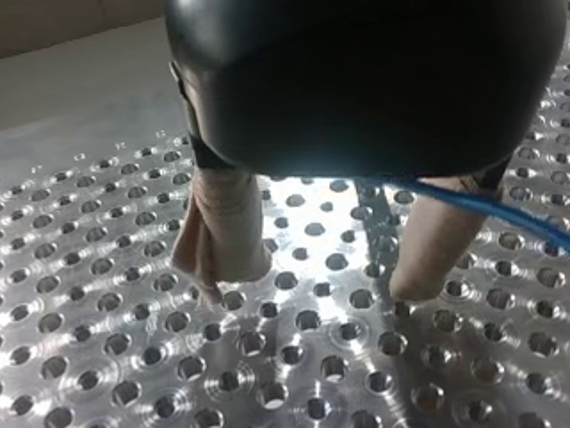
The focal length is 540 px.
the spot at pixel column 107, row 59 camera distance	83.5 inches
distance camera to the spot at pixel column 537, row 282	7.0 inches
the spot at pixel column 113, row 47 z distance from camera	87.0 inches
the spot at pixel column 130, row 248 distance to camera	8.5 inches
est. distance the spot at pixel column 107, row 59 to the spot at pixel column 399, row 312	85.1 inches
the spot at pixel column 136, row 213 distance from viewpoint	9.1 inches
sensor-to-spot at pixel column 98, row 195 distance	9.6 inches
